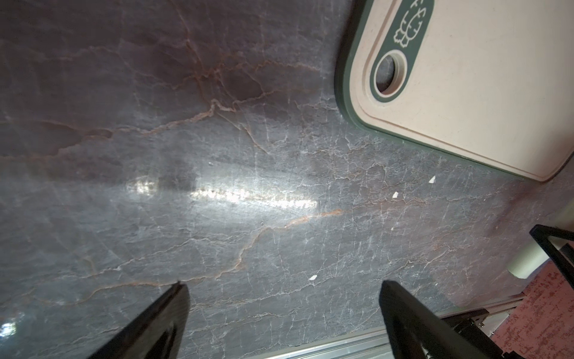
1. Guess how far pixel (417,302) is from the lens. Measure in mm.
78
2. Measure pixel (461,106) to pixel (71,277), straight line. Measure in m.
0.316
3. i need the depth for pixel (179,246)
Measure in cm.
14.6
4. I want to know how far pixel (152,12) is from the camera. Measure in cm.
9.3
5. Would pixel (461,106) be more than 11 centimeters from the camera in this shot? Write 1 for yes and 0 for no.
1
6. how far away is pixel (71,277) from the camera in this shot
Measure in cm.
12.9
